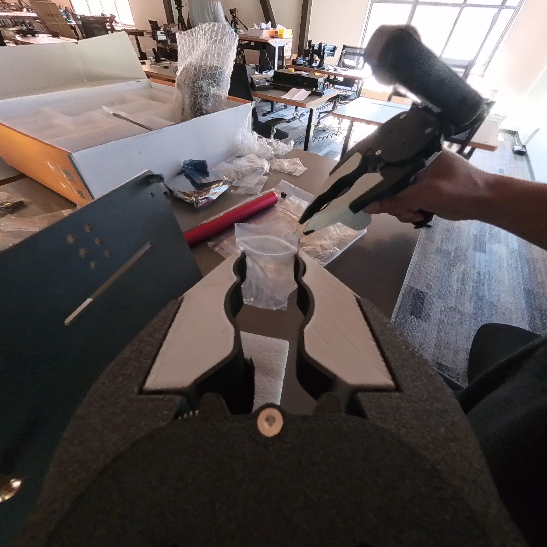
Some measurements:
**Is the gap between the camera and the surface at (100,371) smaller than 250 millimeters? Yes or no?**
Yes

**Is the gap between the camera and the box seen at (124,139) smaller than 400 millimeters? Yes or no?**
Yes

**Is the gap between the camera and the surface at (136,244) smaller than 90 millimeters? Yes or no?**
No

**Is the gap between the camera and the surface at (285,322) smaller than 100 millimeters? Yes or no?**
No

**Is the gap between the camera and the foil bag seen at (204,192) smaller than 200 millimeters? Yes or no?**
No

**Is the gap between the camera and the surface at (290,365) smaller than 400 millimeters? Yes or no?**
Yes

